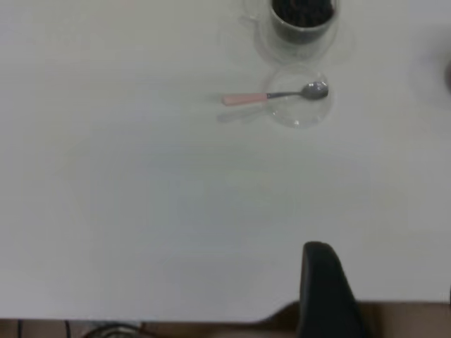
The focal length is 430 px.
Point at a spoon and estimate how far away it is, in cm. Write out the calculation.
Position in the image: (313, 91)
Edge pixels: (224, 104), (327, 88)
Size in the image = sqrt((327 - 224)**2 + (104 - 88)**2) = 104 px
Physical size ~ 13.4 cm
Depth = focal length * physical size / size in the image = 430 * 13.4 / 104 = 55.4 cm
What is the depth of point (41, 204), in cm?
49.3
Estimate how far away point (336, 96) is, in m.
0.55
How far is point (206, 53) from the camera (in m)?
0.57
